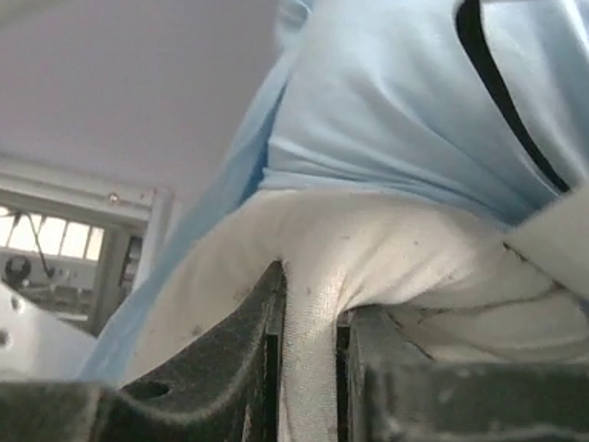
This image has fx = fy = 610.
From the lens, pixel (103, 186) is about 60 cm away.
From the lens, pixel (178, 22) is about 48 cm away.
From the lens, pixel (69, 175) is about 60 cm away.
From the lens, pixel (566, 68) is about 16 cm away.
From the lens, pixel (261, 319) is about 11 cm away.
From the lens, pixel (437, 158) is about 17 cm away.
